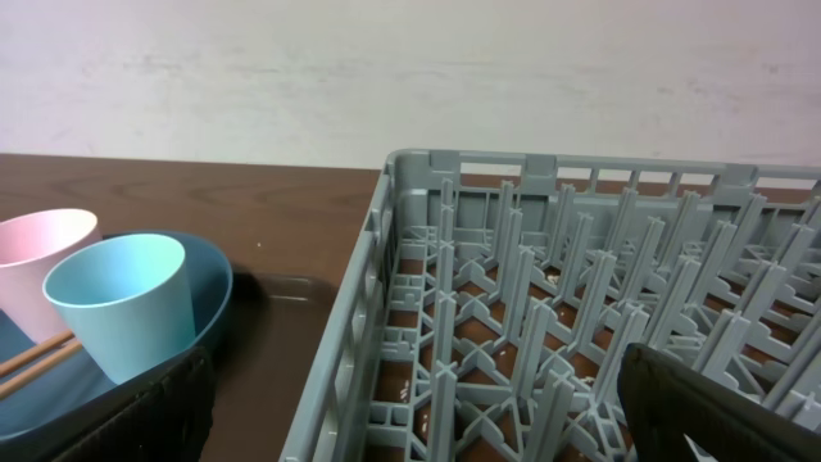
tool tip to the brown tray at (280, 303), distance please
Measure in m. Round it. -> approx 0.29 m
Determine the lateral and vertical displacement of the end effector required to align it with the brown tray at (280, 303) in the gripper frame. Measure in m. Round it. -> Go 0.11 m left and 0.14 m down.
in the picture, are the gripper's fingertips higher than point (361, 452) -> Yes.
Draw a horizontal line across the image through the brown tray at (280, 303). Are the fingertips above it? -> No.
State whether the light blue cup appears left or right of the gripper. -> Left, judging by the image.
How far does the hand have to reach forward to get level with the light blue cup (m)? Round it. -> Around 0.16 m to go.
